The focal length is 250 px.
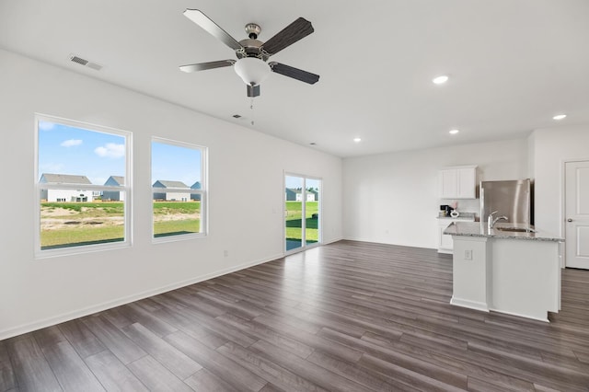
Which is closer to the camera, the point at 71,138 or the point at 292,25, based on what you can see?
the point at 292,25

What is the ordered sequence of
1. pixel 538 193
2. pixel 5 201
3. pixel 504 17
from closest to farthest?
pixel 504 17 → pixel 5 201 → pixel 538 193

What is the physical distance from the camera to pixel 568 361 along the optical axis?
2.16 m

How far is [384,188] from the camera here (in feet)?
26.3

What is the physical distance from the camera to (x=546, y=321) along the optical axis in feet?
9.41

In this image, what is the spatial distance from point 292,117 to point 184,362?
3891 mm

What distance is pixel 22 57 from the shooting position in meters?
2.67

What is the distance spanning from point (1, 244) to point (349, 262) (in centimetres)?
529

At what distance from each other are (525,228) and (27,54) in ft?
22.3

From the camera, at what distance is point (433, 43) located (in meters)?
2.41

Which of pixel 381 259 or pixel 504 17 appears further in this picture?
pixel 381 259

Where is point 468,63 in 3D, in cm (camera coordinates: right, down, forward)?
(194, -147, 275)

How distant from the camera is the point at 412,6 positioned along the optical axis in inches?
77.0

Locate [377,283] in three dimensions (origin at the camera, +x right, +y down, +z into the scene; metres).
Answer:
(1.39, 1.47, 4.15)

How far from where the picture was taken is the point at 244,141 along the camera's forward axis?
17.1ft

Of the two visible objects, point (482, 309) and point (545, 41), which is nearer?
point (545, 41)

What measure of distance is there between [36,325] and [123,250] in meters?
1.07

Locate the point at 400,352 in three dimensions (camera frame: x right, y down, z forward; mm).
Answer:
(980, 1446, 2283)

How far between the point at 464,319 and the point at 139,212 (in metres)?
4.46

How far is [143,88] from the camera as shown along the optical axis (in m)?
3.45

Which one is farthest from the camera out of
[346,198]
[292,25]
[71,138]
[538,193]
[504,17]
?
[346,198]

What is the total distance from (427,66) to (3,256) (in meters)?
4.97

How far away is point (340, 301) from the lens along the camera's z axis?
3441mm
